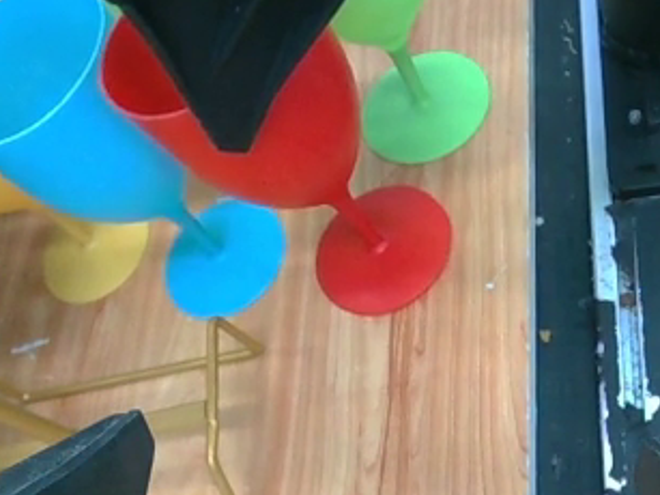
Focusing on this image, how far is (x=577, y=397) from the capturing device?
36.7cm

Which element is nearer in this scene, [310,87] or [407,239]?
[310,87]

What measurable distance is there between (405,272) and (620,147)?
0.400 feet

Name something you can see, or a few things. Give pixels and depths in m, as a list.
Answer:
- black base rail (639, 356): 0.361 m

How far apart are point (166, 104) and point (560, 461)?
22.2 cm

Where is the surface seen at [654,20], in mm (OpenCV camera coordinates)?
(151, -105, 391)

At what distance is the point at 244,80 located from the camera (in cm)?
27.6

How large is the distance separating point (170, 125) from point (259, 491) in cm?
18.8

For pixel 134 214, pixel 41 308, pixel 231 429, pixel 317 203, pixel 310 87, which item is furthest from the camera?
pixel 41 308

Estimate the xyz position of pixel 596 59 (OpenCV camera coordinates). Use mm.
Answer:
(143, -100, 452)

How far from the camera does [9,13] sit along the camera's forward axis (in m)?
0.377

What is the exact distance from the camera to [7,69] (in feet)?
1.268

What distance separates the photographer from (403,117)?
0.476 m

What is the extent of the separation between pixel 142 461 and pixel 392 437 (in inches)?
9.97

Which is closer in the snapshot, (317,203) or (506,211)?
(317,203)

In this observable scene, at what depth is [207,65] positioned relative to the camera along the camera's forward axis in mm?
265

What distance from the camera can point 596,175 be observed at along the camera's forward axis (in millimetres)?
415

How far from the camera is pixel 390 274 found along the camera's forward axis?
1.402 ft
